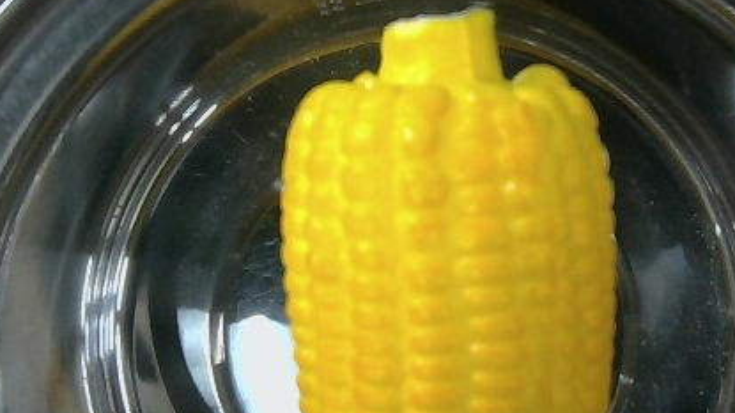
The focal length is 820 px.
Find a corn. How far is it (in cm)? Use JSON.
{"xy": [448, 250], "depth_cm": 12.3}
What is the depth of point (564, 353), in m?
0.129
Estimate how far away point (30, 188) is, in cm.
18.7
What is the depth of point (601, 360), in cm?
13.8
